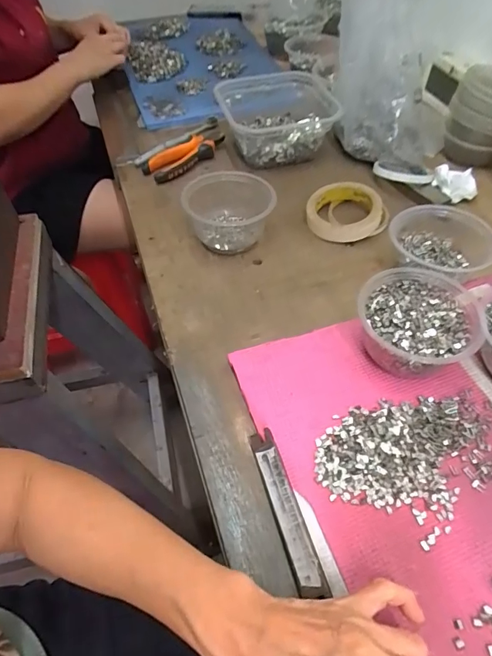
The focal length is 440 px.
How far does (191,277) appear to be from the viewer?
0.544m

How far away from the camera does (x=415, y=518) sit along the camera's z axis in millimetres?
352

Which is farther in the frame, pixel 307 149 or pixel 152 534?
pixel 307 149

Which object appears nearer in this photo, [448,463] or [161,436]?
[448,463]

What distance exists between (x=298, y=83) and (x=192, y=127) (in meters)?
0.194

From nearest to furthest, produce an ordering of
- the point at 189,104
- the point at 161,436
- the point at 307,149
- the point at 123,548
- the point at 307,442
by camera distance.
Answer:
the point at 123,548 → the point at 307,442 → the point at 307,149 → the point at 189,104 → the point at 161,436

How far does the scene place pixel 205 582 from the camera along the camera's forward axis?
28.6cm

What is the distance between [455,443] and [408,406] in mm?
50

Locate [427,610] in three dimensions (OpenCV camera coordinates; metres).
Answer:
(0.131, 0.204, 0.314)

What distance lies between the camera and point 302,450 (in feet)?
1.278

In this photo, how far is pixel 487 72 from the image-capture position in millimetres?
660

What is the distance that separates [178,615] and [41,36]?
1.010 metres

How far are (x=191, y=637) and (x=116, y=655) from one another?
255 millimetres

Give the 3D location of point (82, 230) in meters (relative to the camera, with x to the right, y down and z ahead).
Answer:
(-0.336, -0.200, 0.895)

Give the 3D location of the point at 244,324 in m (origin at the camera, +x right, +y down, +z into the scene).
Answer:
(-0.002, -0.004, 0.493)

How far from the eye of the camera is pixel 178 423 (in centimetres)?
118.8

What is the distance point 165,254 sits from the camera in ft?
1.856

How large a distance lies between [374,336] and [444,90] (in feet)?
2.085

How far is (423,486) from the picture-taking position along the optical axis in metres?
0.366

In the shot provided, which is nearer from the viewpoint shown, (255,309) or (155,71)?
(255,309)

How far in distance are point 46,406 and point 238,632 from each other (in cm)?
42.2

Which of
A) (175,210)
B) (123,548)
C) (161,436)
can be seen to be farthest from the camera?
(161,436)

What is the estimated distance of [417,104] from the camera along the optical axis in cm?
67.9
